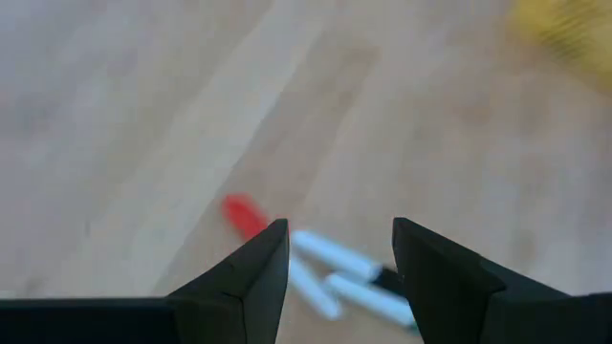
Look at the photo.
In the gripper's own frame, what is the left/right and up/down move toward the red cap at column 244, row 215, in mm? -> Left: 49mm; down: 31mm.
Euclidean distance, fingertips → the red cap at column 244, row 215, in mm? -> 90mm.
